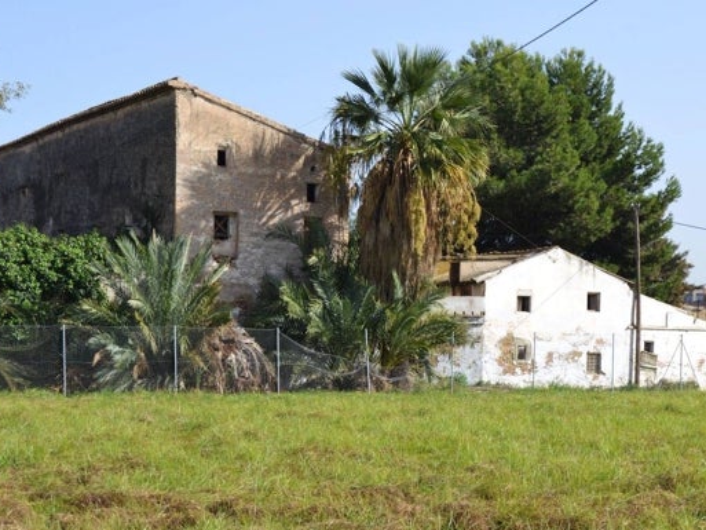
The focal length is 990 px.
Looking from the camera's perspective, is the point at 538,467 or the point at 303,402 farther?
the point at 303,402

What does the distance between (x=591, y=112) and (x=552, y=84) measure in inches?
92.8

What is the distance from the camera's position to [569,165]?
1641 inches

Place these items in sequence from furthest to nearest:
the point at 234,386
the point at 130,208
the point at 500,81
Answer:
the point at 500,81 > the point at 130,208 > the point at 234,386

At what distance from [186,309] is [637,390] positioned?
45.4ft

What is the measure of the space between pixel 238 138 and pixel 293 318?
6.28 metres

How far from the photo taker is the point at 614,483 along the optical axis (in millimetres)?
11309

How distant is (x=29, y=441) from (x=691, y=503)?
29.3 ft

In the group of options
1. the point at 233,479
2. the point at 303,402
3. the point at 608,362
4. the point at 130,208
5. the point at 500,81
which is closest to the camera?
the point at 233,479

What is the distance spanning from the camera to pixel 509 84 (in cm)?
4392

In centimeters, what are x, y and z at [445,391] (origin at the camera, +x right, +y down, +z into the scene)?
(245, 336, 2616)

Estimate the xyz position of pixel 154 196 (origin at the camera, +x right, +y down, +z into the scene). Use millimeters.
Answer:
(-5841, -2029, 29118)

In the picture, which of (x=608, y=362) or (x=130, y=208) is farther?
(x=608, y=362)

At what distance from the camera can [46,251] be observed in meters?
26.7

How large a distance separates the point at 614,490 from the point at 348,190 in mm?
18333

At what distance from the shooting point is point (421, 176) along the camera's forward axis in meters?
26.8

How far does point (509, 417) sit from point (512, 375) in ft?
52.3

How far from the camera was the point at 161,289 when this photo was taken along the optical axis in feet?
82.3

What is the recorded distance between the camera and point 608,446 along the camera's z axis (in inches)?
551

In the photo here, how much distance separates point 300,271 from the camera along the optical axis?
30537 millimetres

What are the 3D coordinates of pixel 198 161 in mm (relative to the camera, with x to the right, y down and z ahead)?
(-4494, -3010, 28790)

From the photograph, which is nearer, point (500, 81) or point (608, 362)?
point (608, 362)

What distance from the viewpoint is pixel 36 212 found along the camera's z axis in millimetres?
34791
